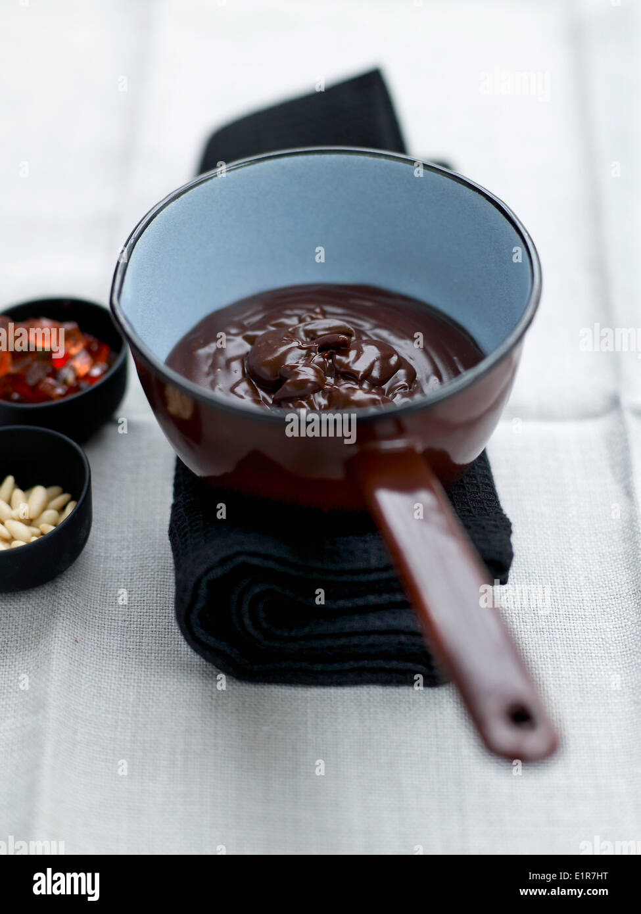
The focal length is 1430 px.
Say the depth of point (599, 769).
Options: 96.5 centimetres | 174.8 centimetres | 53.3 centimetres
53.3 centimetres
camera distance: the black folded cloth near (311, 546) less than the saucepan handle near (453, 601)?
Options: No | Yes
No
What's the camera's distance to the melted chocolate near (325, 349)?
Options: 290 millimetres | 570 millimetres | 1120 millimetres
570 millimetres
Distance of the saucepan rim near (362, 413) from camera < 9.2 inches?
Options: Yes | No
No
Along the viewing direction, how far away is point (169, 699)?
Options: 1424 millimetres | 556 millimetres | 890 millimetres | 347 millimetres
556 millimetres
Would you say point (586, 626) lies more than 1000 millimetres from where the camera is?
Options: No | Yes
No
